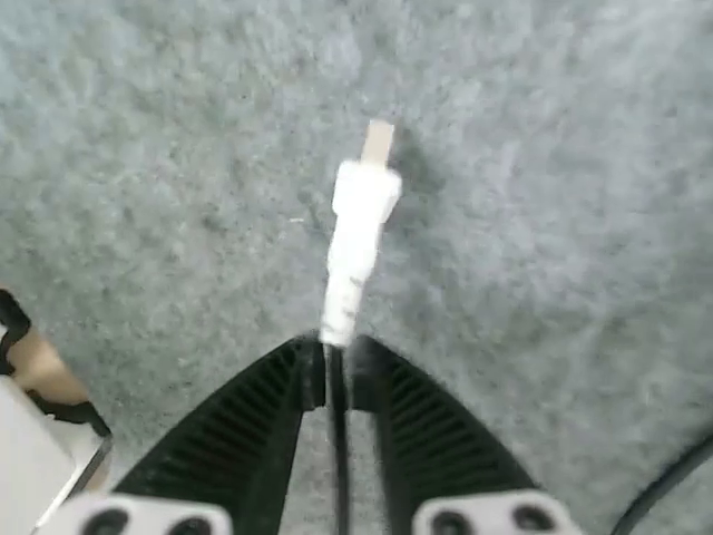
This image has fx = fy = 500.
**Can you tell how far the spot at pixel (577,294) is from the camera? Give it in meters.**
~0.151 meters

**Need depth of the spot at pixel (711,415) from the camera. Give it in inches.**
~6.7 inches

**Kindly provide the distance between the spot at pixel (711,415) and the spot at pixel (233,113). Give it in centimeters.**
~18.2 centimeters

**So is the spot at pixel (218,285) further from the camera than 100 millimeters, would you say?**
yes

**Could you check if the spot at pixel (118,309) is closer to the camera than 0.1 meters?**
no

